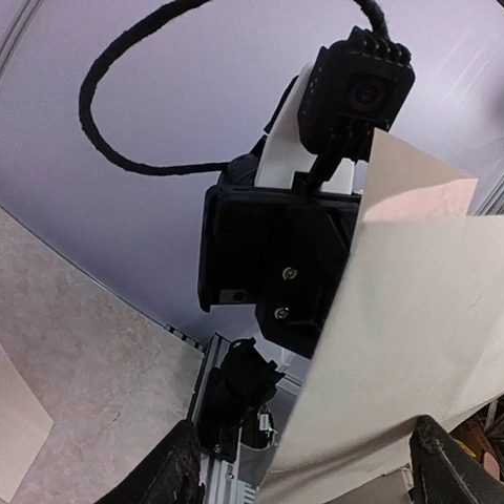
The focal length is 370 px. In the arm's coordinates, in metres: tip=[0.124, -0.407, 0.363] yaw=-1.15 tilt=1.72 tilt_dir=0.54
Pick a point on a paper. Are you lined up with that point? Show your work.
Paper: at (6, 422)
Going straight down, the gripper lands at: (304, 436)
Gap right in the image ≈ -0.161 m
Gap up in the image ≈ 0.159 m
Image right, in the arm's axes = (cos(yaw), sin(yaw)) = (cos(-1.15), sin(-1.15)) = (0.408, -0.913)
Image up, in the arm's axes = (-sin(yaw), cos(yaw)) = (0.913, 0.408)
Move = gap right × image right + gap up × image up = -0.161 × (0.408, -0.913) + 0.159 × (0.913, 0.408) = (0.079, 0.212) m
New position = tip + move = (0.124, -0.407) + (0.079, 0.212) = (0.203, -0.195) m
Distance to move = √(0.079² + 0.212²) = 0.226 m
Lined up (within 0.02 m)? 0.226 ≥ 0.02, so no
